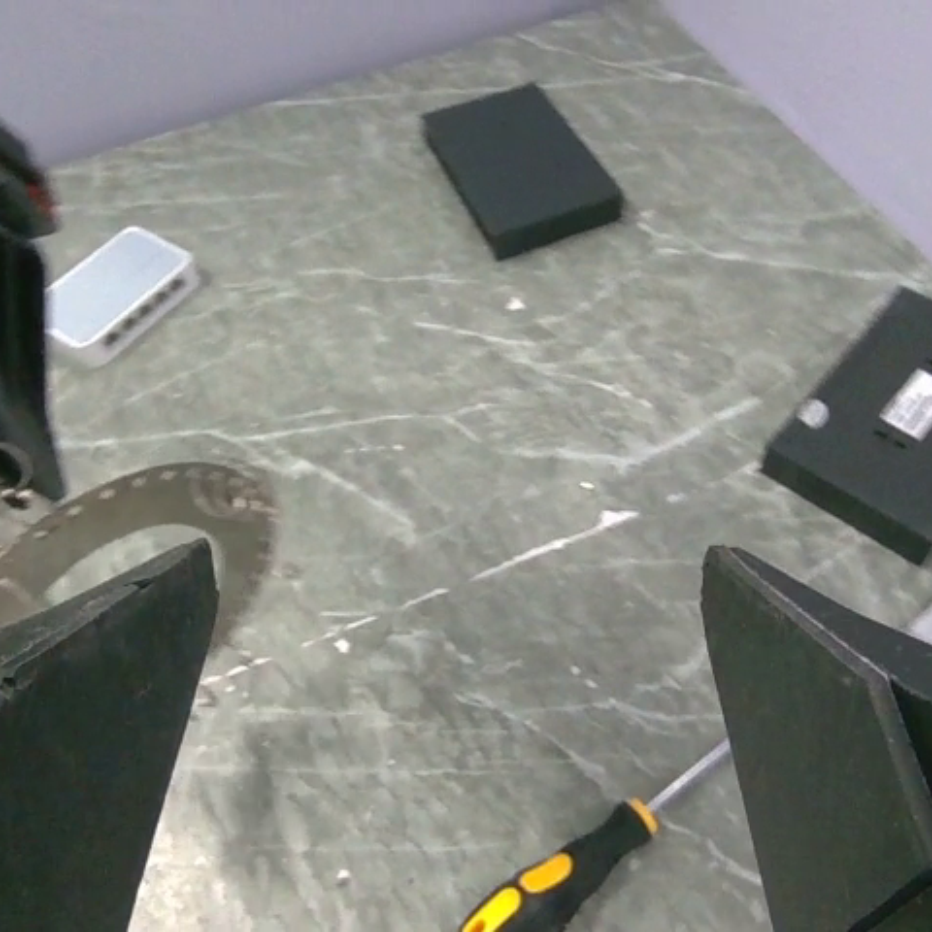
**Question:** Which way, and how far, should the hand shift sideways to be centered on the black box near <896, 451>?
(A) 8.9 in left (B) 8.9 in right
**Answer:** B

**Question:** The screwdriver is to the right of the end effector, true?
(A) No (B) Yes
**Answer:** B

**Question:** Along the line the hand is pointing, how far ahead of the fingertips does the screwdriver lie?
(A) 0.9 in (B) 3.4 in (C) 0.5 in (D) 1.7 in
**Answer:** C

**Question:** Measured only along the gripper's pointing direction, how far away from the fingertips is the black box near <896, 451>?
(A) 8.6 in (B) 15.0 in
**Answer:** A

